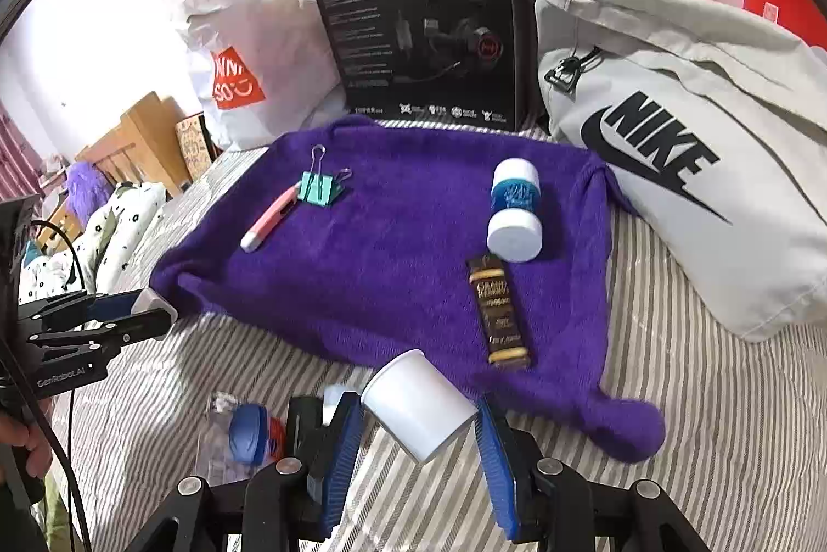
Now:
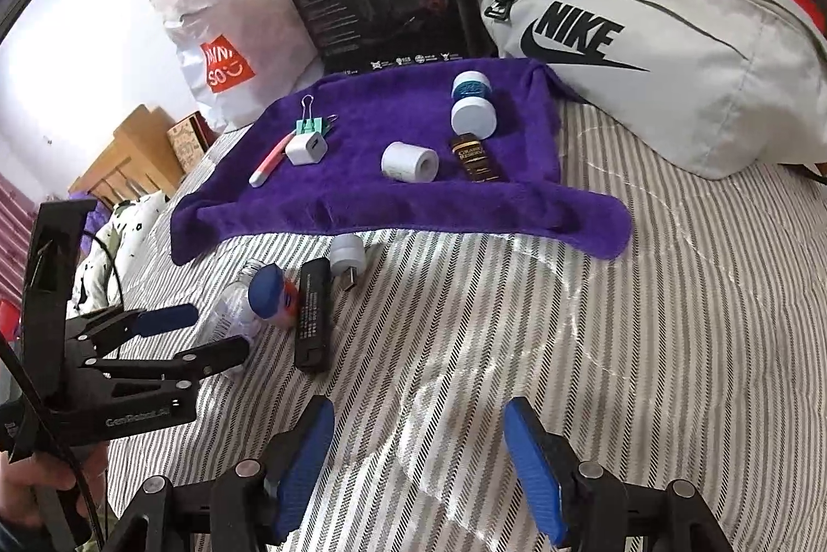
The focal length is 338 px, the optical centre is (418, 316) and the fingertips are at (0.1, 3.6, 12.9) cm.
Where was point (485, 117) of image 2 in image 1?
[530, 240]
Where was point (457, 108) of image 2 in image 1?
[497, 224]
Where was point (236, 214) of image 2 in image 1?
[220, 298]
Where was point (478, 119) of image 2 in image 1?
[520, 241]
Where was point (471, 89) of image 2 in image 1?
[518, 195]
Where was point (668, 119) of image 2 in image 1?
[731, 282]
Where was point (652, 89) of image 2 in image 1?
[728, 245]
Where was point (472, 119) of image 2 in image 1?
[514, 240]
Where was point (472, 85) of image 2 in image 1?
[519, 187]
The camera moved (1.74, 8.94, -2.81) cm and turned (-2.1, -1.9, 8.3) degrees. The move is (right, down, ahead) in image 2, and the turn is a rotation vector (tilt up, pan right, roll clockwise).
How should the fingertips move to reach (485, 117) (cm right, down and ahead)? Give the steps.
Same point in image 1: (530, 240)
Lens distortion: too large to triangulate
Estimated depth ≈ 22.6 cm
Right of the camera ≈ 5.2 cm
Down from the camera ≈ -15.4 cm
Offset = (right, down, depth) − fingertips = (5.2, -15.4, 22.6) − (0.1, 3.6, 12.9) = (5.1, -19.0, 9.7) cm
Is that point where the fingertips would close? no
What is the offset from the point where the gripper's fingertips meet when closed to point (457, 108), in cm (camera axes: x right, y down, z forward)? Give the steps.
Same point in image 1: (497, 224)
Lens distortion: too large to triangulate
Estimated depth ≈ 22.5 cm
Right of the camera ≈ 3.0 cm
Down from the camera ≈ -16.1 cm
Offset = (right, down, depth) − fingertips = (3.0, -16.1, 22.5) − (0.1, 3.6, 12.9) = (2.9, -19.7, 9.6) cm
Is that point where the fingertips would close? no
